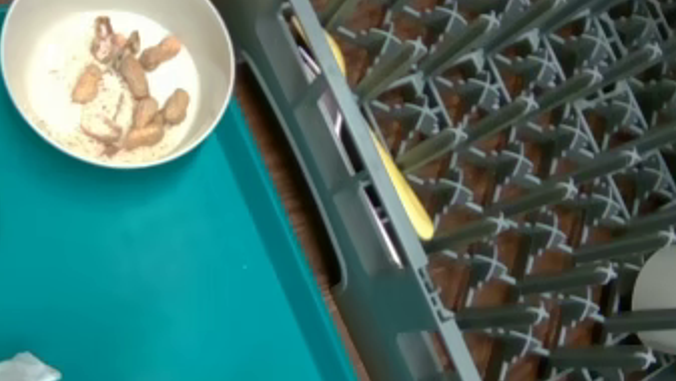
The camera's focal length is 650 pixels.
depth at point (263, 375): 37.6 centimeters
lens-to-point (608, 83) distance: 49.8 centimeters
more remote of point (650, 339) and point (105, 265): point (650, 339)
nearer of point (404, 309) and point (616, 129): point (404, 309)
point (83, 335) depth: 34.7 centimeters
